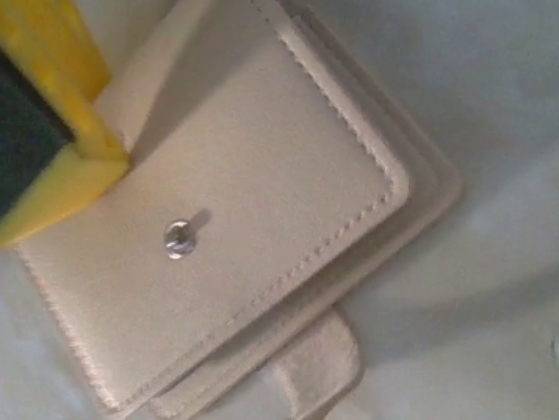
> How far away from the viewer does point (x=360, y=314) sit? Don't use digits.
fifteen centimetres
> How far into the scene is point (x=149, y=60), counting from the camera? Don't use digits.
fifteen centimetres
> Of point (x=315, y=268) and point (x=224, y=409), which has the smaller depth?
point (x=315, y=268)
> Quick one: depth of point (x=323, y=380)? Don't use digits.
fifteen centimetres
> camera to point (x=389, y=39) distance pls
Don't use digits.
fourteen centimetres
